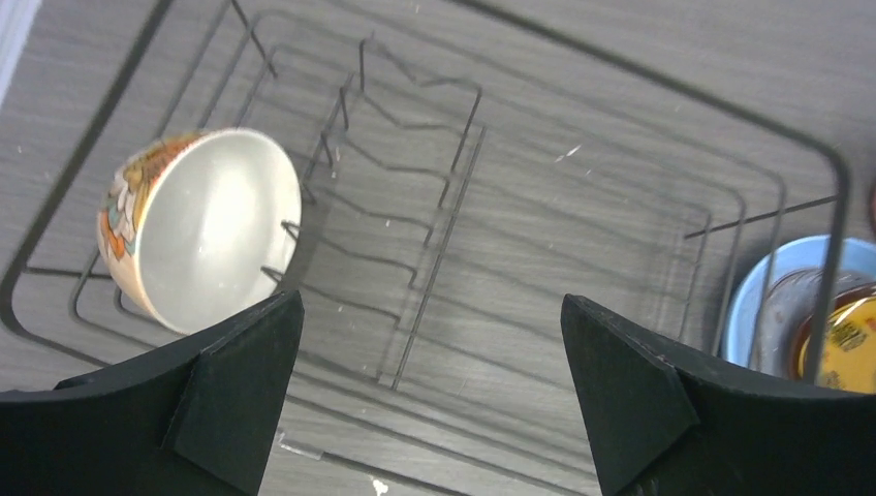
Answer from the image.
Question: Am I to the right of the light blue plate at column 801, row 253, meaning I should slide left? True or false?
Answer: false

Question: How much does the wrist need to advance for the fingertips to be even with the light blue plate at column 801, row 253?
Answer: 14.2 centimeters

